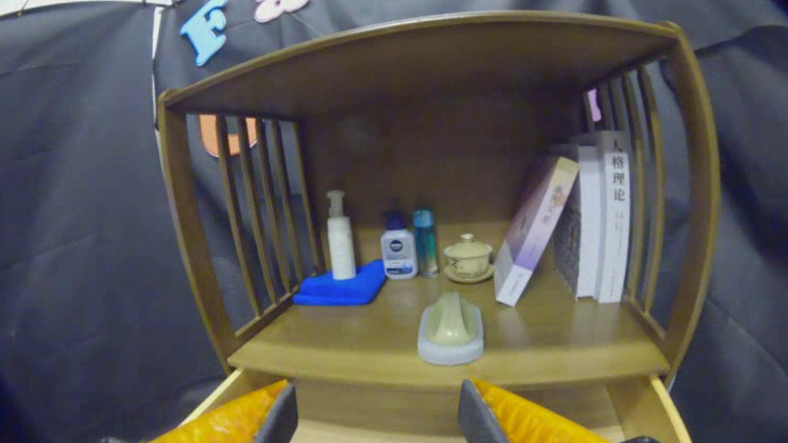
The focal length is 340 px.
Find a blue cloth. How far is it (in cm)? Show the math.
Pixel: (326, 292)
Opposite edges: (293, 301), (385, 278)
Size in the image = sqrt((385 - 293)**2 + (301 - 278)**2) = 95 px
Physical size ~ 16.5 cm
Depth = focal length * physical size / size in the image = 340 * 16.5 / 95 = 59.1 cm
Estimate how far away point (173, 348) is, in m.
1.08
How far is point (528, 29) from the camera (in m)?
0.23
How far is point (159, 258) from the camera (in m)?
1.06
